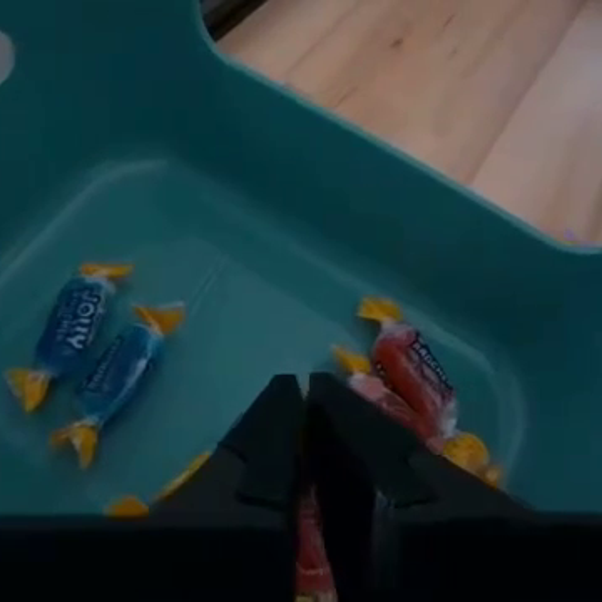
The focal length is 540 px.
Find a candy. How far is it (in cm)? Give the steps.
Position in the image: (81, 306)
Opposite edges: (21, 404), (113, 264)
Apparent size = √((113 − 21)² + (404 − 264)²) = 168 px
Actual size ≈ 5.2 cm
Depth = focal length × actual size ÷ apparent size = 540 × 5.2 ÷ 168 = 16.7 cm
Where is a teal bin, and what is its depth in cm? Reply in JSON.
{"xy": [136, 156], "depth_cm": 19.9}
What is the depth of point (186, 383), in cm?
16.8
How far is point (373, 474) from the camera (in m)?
0.066
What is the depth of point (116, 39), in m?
0.164
